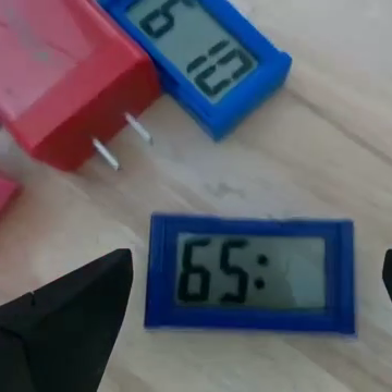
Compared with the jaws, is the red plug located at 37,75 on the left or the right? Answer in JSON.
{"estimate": "left"}

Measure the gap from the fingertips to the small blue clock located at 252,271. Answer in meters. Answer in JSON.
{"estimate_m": 0.005}

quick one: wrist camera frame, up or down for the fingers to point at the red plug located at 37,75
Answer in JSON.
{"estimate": "up"}

